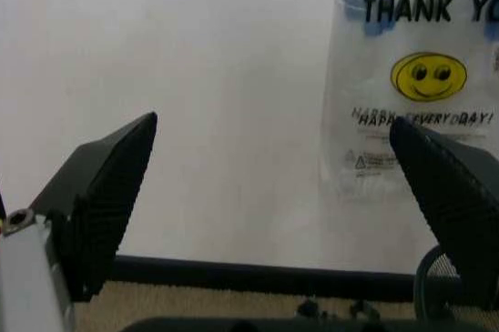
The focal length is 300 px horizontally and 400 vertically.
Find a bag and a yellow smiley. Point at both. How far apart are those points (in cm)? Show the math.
Bag: at (435, 45), depth ≈ 45.7 cm
Yellow smiley: at (423, 75), depth ≈ 47.1 cm
Difference in the image plane ≈ 3.5 cm
Depth difference = 47.1 - 45.7 = 1.4 cm
Total distance = √(difference in the image plane² + depth difference²) = √(3.5² + 1.4²) = 3.8 cm
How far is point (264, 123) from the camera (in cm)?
51.0
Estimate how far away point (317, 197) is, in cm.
54.6
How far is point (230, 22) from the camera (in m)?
0.465
